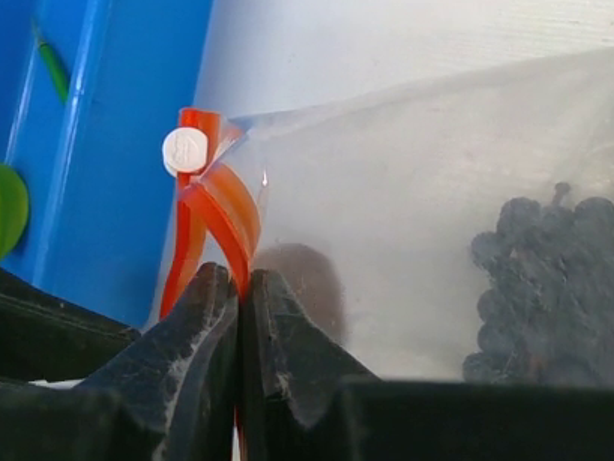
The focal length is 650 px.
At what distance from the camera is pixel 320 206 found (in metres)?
0.415

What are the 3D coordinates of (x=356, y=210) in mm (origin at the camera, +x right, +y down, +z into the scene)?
(30, -12, 406)

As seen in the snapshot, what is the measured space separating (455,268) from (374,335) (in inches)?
2.42

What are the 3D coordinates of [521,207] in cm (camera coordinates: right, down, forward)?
(11.2, -1.2, 35.1)

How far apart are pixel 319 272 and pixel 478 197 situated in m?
0.106

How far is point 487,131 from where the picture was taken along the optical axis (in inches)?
14.58

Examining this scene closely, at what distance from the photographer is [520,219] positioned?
0.351 metres

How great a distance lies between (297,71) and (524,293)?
213 mm

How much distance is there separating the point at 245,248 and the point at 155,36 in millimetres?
352

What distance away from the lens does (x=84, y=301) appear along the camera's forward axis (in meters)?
0.421

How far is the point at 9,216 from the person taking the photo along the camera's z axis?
0.586m

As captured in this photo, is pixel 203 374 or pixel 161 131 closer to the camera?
pixel 203 374

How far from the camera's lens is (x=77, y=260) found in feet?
1.338

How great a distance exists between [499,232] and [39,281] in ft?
0.885

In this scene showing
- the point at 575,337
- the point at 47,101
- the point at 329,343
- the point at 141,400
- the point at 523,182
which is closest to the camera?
the point at 141,400

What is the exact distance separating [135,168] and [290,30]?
147 millimetres

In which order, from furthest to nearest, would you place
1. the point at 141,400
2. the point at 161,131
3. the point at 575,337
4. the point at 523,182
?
1. the point at 161,131
2. the point at 523,182
3. the point at 575,337
4. the point at 141,400

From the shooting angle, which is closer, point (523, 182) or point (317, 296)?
point (523, 182)

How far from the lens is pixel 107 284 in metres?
0.440

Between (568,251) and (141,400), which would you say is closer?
(141,400)

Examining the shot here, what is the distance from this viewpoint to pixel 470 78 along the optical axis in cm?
38.1

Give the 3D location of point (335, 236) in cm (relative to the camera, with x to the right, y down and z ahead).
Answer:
(1.7, 0.3, 40.8)

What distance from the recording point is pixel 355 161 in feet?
1.348
